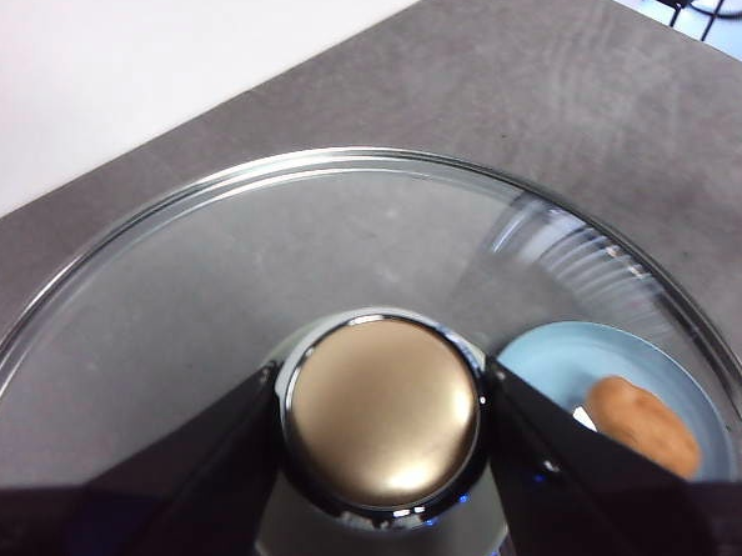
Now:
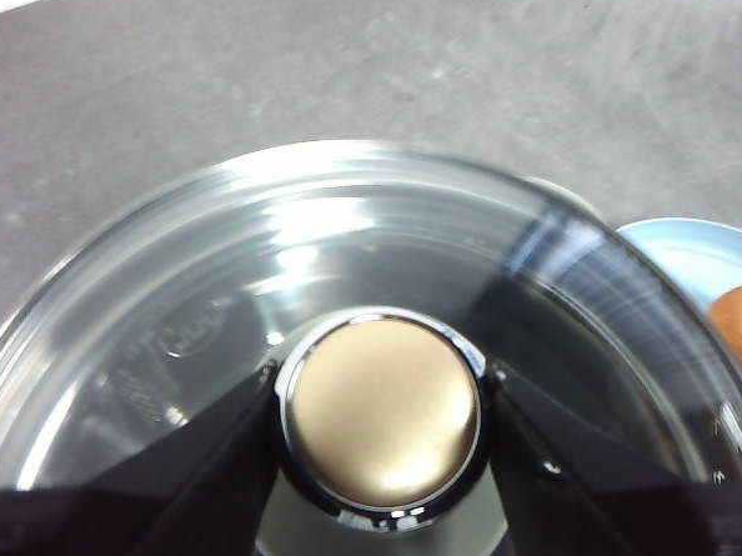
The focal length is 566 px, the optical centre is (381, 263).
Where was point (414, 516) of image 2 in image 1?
moved
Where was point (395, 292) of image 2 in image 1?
hidden
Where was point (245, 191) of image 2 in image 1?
hidden
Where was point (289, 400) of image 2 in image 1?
moved
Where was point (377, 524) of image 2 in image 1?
moved
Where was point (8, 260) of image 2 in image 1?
[93, 401]
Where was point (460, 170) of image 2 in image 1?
hidden
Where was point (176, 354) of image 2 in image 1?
hidden
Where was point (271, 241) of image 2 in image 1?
hidden
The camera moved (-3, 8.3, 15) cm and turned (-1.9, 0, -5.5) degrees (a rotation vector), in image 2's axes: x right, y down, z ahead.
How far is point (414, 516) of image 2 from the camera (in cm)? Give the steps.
Same point in image 1: it moved, so can't triangulate
Depth: about 10.0 cm
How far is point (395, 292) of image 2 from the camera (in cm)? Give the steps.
Same point in image 1: hidden, so can't triangulate
Depth: about 20.3 cm
